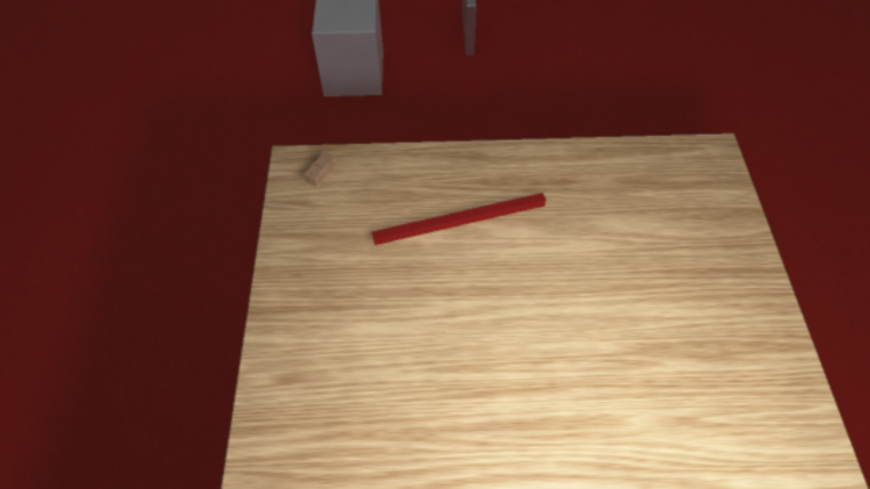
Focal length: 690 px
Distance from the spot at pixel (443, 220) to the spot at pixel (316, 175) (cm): 20.4 centimeters
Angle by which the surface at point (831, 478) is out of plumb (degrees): 90°
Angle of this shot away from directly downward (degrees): 35°
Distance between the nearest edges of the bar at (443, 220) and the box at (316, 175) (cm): 12.8 centimeters
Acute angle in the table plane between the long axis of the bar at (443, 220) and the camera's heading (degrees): 76°
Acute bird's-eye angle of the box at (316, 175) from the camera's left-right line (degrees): 59°
